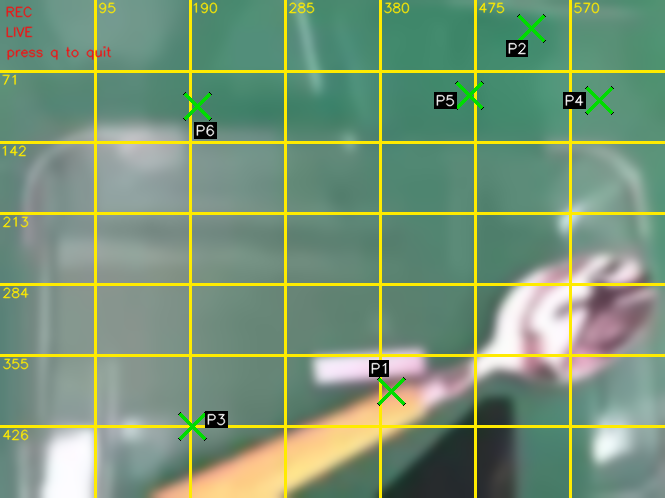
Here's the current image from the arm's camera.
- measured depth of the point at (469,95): 34.6 cm.
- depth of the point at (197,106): 32.8 cm.
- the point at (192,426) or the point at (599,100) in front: The point at (192,426).
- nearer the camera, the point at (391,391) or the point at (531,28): The point at (391,391).
